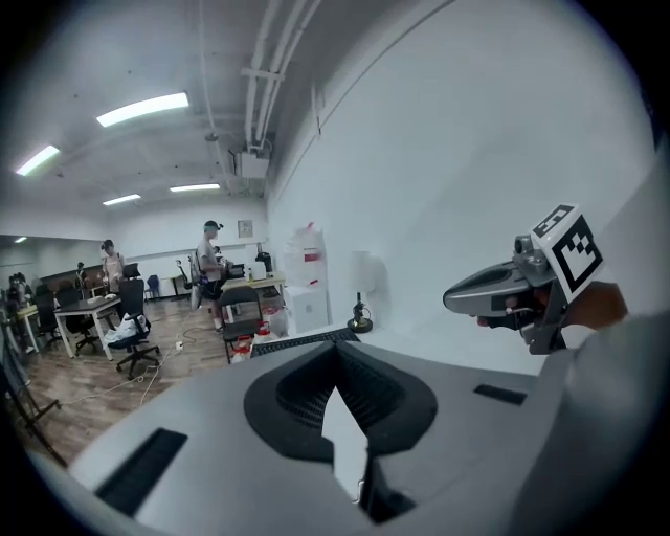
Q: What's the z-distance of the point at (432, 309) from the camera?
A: 491 mm
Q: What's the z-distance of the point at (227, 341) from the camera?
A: 1249 mm
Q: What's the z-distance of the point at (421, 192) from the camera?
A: 486 mm
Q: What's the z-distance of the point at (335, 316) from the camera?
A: 1170 mm
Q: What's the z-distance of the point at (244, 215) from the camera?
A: 4670 mm
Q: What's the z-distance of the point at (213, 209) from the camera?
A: 4114 mm
